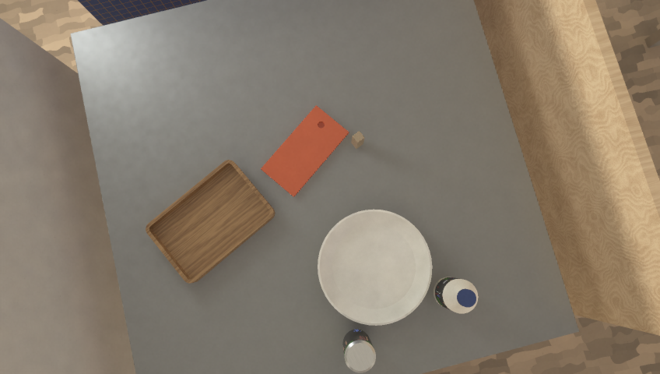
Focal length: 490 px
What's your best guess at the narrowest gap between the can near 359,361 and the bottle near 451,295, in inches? 6 inches
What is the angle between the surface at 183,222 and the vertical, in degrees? 90°
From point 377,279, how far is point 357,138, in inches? 11 inches
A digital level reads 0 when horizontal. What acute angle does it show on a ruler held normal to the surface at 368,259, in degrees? 90°
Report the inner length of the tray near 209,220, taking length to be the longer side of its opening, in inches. 8 inches
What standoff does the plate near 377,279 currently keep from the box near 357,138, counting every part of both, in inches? 5 inches
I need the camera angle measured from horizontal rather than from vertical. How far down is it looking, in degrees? 82°
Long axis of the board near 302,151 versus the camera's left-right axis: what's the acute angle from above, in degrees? 50°
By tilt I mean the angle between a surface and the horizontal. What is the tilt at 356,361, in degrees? 0°
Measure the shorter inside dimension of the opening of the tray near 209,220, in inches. 5 inches
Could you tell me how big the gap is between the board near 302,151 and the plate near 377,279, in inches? 4 inches
